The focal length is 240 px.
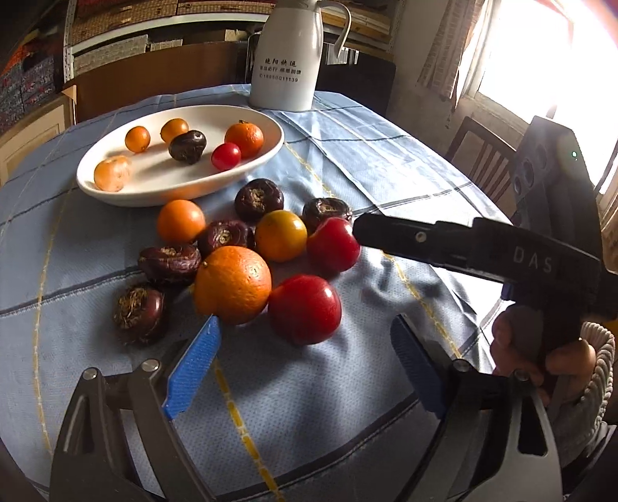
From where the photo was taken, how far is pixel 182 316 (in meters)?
0.13

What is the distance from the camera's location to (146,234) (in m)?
0.17

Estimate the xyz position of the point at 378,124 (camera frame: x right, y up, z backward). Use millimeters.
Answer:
(157, 279, -441)

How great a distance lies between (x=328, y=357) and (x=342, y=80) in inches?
56.90

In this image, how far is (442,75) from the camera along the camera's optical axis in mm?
872

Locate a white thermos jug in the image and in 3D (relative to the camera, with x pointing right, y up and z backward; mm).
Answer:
(288, 54), at (-32, 376, -329)

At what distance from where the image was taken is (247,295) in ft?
0.38

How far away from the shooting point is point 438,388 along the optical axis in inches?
2.42

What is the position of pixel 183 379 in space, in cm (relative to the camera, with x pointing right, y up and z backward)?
(-4.4, -4.6, -6.9)

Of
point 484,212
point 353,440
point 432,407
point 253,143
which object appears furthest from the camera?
point 484,212

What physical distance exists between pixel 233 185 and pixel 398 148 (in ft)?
1.02

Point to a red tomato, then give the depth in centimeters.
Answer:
[226, 155], 21.3 centimeters

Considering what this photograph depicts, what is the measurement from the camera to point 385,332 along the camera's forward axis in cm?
15.2

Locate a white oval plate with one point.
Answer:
(116,189)

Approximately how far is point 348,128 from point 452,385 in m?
0.46

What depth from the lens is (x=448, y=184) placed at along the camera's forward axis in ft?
1.07

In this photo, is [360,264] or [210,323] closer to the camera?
[210,323]

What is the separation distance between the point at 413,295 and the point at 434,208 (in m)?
0.16

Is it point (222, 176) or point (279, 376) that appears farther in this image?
point (222, 176)

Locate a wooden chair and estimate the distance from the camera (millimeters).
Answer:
[483, 162], 579 millimeters

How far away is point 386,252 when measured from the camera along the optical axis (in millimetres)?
117
